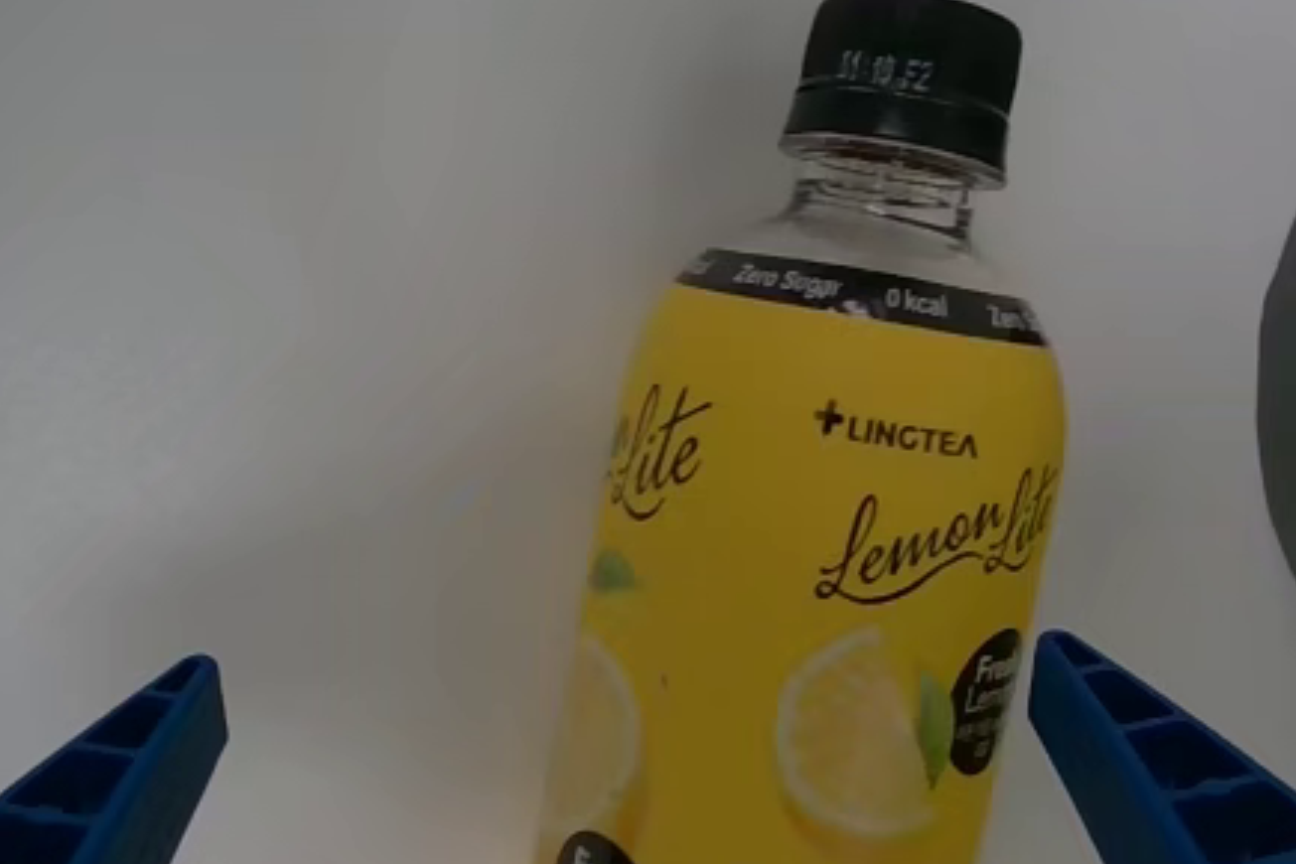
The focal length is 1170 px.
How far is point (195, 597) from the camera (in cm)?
18.0
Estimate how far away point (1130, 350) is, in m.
0.22
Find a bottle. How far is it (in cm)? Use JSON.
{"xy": [826, 519], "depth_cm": 14.0}
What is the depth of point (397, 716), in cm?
19.1
